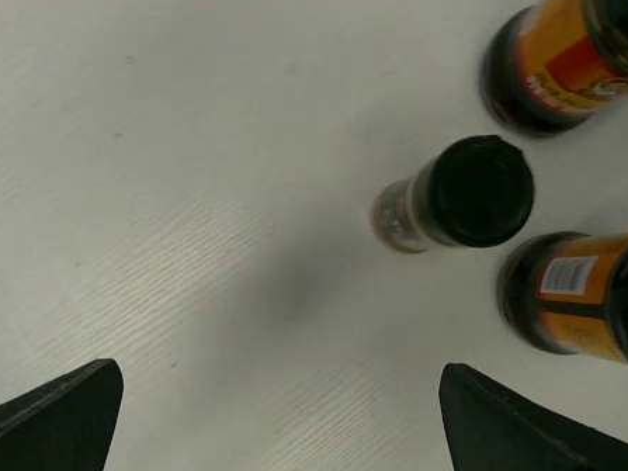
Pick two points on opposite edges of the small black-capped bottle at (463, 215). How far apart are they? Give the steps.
Physical size ≈ 3.7 cm
Opposite edges: (428, 162), (484, 246)
Apparent size = √((484 - 428)² + (246 - 162)²) = 101 px
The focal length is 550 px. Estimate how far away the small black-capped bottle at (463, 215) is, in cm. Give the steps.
Distance from the camera = focal length · physical size / apparent size = 550 · 3.7 / 101 = 20.1 cm
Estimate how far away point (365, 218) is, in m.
0.295
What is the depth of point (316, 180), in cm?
29.1
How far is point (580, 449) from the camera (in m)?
0.086
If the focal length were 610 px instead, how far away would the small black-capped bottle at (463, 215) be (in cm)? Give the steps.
Distance from the camera = focal length · physical size / apparent size = 610 · 3.7 / 101 = 22.3 cm
